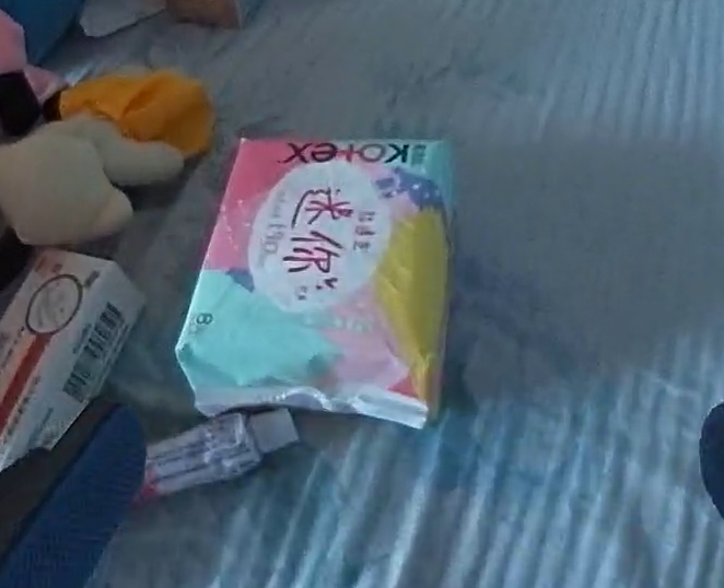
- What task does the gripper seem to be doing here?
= It seems to be approaching items lying on a cloth, perhaps to pick one up.
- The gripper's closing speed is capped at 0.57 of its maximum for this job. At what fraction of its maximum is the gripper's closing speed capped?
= The closing speed is capped at 0.57 of its maximum.
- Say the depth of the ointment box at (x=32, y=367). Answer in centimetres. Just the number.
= 20.1
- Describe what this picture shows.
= A camera looks down past blue gripper tips at a colourful pack on a bluish striped cloth, with a box, a tube and a soft plush-looking item to its left.
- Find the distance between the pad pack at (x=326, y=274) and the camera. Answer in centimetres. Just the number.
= 18.0
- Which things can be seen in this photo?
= A colourful Kotex pack, a white box with a barcode, a capped tube, a cream and orange plush-looking item, and blue gripper tips are in view on a bluish striped cloth.
